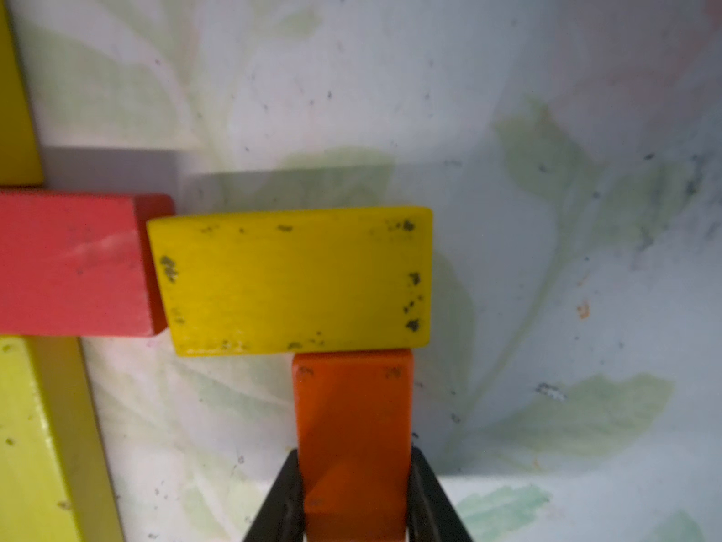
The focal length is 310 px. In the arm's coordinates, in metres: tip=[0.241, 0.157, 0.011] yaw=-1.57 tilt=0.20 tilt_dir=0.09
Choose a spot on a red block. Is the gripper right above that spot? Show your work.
Red block: at (23, 261)
Going straight down, the gripper lands at: (346, 457)
Gap right in the image: about -0.068 m
Gap up in the image: about 0.060 m
Image right, in the arm's axes = (cos(yaw), sin(yaw)) = (cos(-1.57), sin(-1.57)) = (0.001, -1.000)
Image up, in the arm's axes = (-sin(yaw), cos(yaw)) = (1.000, 0.001)
Move = gap right * image right + gap up * image up = -0.068 * (0.001, -1.000) + 0.060 * (1.000, 0.001) = (0.060, 0.068) m
Goal = tip + move = (0.241, 0.157) + (0.060, 0.068) = (0.301, 0.225) m
Distance to move = sqrt(0.060^2 + 0.068^2) = 0.091 m
Lined up (within 0.02 m)? 0.091 >= 0.02, so no
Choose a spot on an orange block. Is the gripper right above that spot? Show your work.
Orange block: at (353, 404)
Going straight down, the gripper lands at: (346, 457)
Gap right in the image: about 0.002 m
Gap up in the image: about 0.029 m
Image right, in the arm's axes = (cos(yaw), sin(yaw)) = (cos(-1.57), sin(-1.57)) = (0.001, -1.000)
Image up, in the arm's axes = (-sin(yaw), cos(yaw)) = (1.000, 0.001)
Move = gap right * image right + gap up * image up = 0.002 * (0.001, -1.000) + 0.029 * (1.000, 0.001) = (0.029, -0.002) m
Goal = tip + move = (0.241, 0.157) + (0.029, -0.002) = (0.270, 0.155) m
Distance to move = sqrt(0.029^2 + (-0.002)^2) = 0.029 m
Lined up (within 0.02 m)? 0.029 >= 0.02, so no
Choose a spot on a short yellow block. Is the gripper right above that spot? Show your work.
Short yellow block: at (293, 280)
Going straight down, the gripper lands at: (346, 457)
Gap right in the image: about -0.011 m
Gap up in the image: about 0.056 m
Image right, in the arm's axes = (cos(yaw), sin(yaw)) = (cos(-1.57), sin(-1.57)) = (0.001, -1.000)
Image up, in the arm's axes = (-sin(yaw), cos(yaw)) = (1.000, 0.001)
Move = gap right * image right + gap up * image up = -0.011 * (0.001, -1.000) + 0.056 * (1.000, 0.001) = (0.056, 0.011) m
Goal = tip + move = (0.241, 0.157) + (0.056, 0.011) = (0.297, 0.168) m
Distance to move = sqrt(0.056^2 + 0.011^2) = 0.057 m
Lined up (within 0.02 m)? 0.057 >= 0.02, so no
